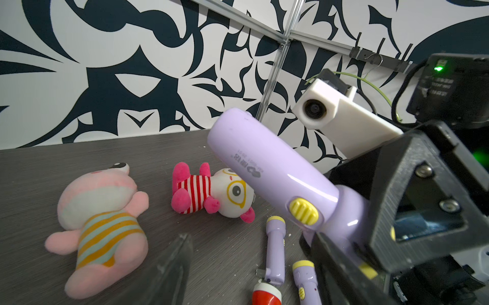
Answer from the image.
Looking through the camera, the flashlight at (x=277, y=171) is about 10 centimetres away.
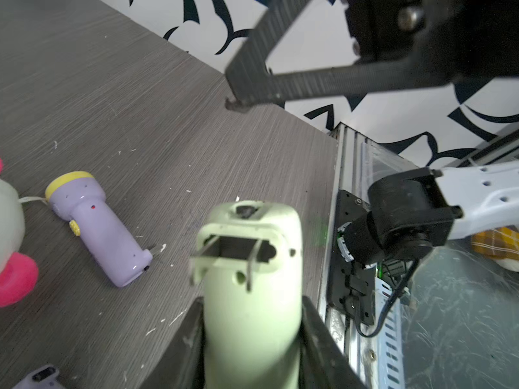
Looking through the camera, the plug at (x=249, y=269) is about 6 centimetres away.
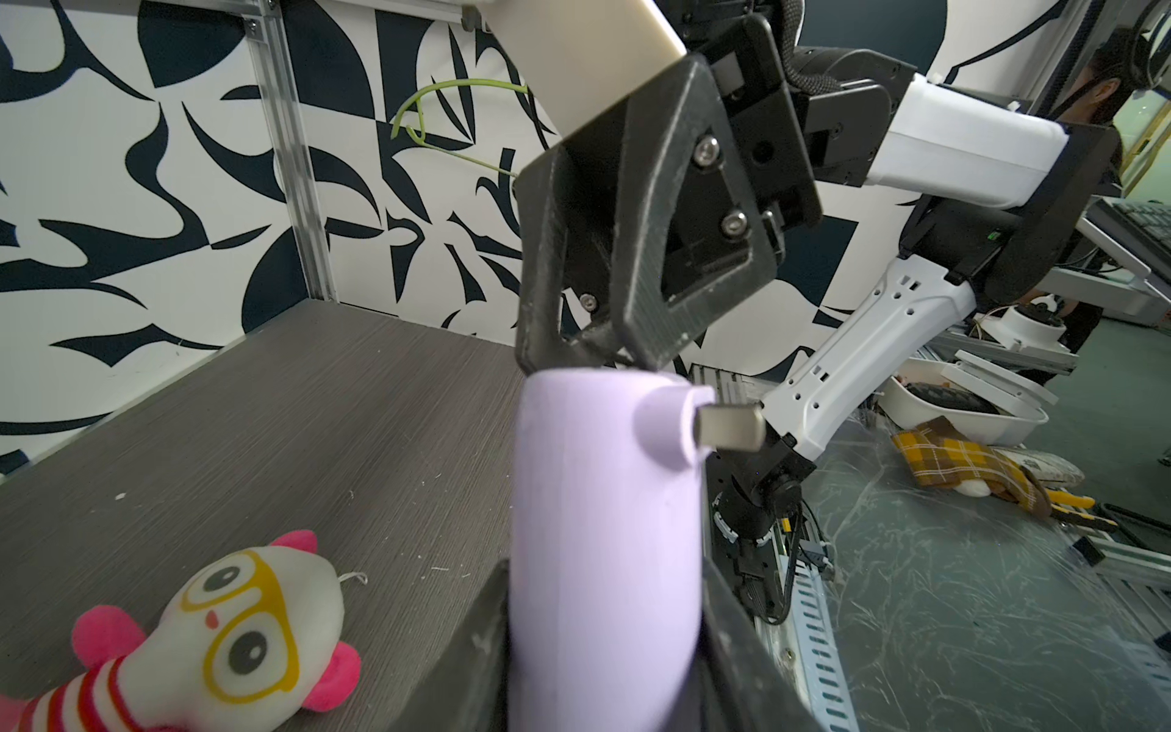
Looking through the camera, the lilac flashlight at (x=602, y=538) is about 7 centimetres away.
